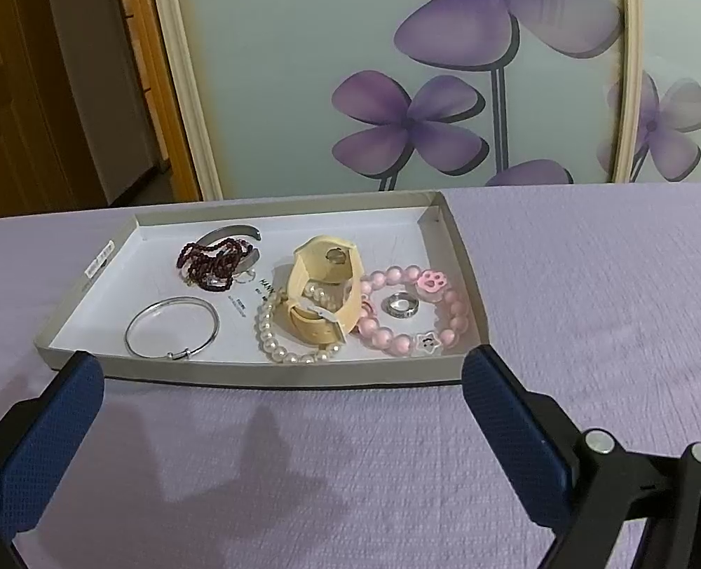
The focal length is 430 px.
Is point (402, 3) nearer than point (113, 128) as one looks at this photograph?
Yes

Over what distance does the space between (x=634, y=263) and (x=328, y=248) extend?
25.6 cm

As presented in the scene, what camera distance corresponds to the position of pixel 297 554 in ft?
0.557

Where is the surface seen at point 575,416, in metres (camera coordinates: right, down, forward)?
(0.128, 0.077, 0.213)

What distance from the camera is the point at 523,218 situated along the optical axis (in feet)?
1.225

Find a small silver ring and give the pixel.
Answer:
[402, 306]

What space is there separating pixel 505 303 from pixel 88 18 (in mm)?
2358

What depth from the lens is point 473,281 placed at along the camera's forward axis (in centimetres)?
27.2

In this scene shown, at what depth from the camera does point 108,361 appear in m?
0.240

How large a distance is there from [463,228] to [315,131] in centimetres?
45.5

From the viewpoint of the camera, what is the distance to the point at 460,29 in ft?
1.985

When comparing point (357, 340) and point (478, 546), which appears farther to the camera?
point (357, 340)

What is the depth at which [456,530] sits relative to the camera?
0.174 metres

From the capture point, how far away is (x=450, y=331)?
259mm

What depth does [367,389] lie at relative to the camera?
0.807ft

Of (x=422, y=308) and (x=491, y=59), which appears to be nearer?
(x=422, y=308)

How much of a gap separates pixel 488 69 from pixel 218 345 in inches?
24.95

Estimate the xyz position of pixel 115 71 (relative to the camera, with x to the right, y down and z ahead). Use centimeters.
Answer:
(-129.4, -117.8, 193.3)
